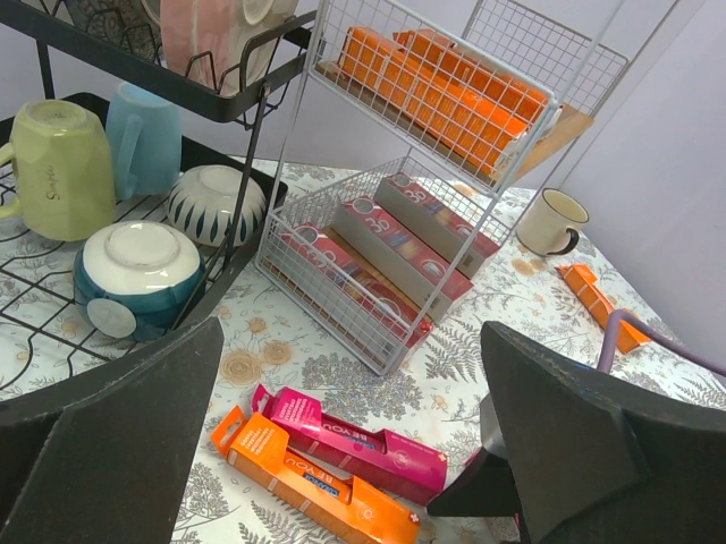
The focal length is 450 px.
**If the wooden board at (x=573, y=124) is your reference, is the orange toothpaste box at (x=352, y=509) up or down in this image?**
down

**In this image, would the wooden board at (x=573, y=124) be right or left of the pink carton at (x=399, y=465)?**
right

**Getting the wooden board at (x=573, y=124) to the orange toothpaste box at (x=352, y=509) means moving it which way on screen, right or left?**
left

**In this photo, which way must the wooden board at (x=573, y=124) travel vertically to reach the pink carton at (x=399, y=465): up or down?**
down

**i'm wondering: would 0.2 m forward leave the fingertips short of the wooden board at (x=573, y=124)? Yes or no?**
yes

